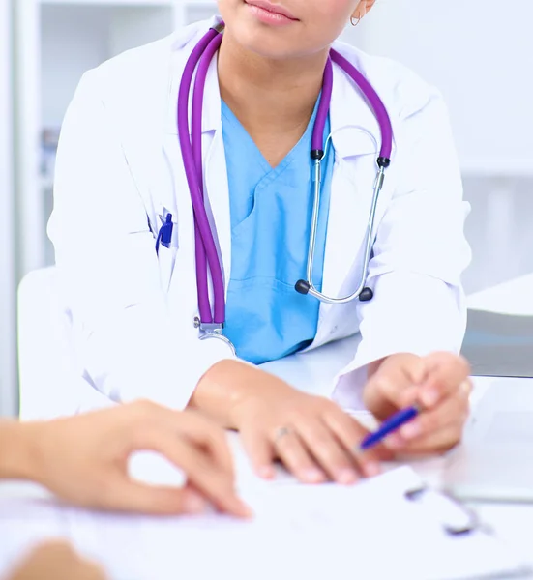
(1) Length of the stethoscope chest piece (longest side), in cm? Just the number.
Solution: 6
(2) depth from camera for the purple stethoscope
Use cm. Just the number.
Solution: 166
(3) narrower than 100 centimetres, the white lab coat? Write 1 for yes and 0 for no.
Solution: 1
